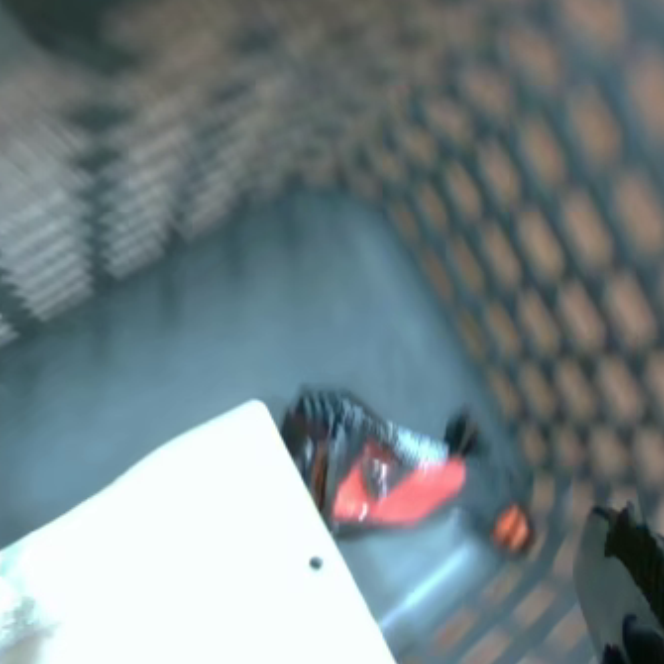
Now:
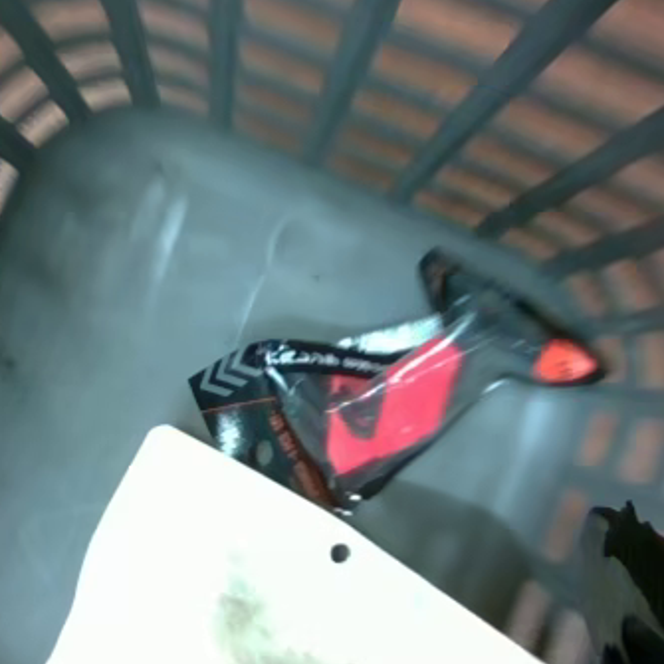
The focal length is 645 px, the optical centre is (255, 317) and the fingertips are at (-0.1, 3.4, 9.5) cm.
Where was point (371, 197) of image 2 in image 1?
[458, 353]
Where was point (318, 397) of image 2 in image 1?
[353, 451]
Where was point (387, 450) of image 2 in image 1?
[375, 515]
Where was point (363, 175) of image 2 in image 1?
[470, 339]
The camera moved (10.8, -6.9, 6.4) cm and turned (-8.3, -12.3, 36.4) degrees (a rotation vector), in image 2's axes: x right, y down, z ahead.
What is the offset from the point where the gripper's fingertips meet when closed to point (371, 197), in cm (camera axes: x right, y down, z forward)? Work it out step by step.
Match in image 1: (458, 353)
Lens distortion: small
Corrected for the turn = (458, 353) rotated by (8.3, 12.3, -36.4) degrees = (568, 76)
Parallax in x = 568 - 371 = 197 px
Pixels from centre = 568 - 255 = 313 px
Depth = (focal length * move right - pixels from centre * move ahead) / parallax = (645 * 10.8 - 313 * 6.4) / 197 = (6966 - 2003.2) / 197 = 4962.8 / 197 = 25.2 cm
Right of the camera = (x - centre x) * depth / focal length = (371 - 255) * 25.2 / 645 = 4.5 cm
Down from the camera = (y - centre y) * depth / focal length = (197 - 317) * 25.2 / 645 = -4.7 cm
Offset = (right, down, depth) - fingertips = (4.5, -4.7, 25.2) - (-0.1, 3.4, 9.5) = (4.6, -8.1, 15.7) cm
Would the fingertips close on that exact spot? no
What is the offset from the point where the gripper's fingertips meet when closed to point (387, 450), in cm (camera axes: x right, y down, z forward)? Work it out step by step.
Match in image 1: (375, 515)
Lens distortion: small
Corrected for the turn = (375, 515) rotated by (8.3, 12.3, -36.4) degrees = (586, 275)
Parallax in x = 586 - 387 = 199 px
Pixels from centre = 586 - 255 = 331 px
Depth = (focal length * move right - pixels from centre * move ahead) / parallax = (645 * 10.8 - 331 * 6.4) / 199 = (6966 - 2118.4) / 199 = 4847.6 / 199 = 24.4 cm
Right of the camera = (x - centre x) * depth / focal length = (387 - 255) * 24.4 / 645 = 5.0 cm
Down from the camera = (y - centre y) * depth / focal length = (450 - 317) * 24.4 / 645 = 5.0 cm
Offset = (right, down, depth) - fingertips = (5.0, 5.0, 24.4) - (-0.1, 3.4, 9.5) = (5.1, 1.6, 14.9) cm
Would the fingertips close on that exact spot? no
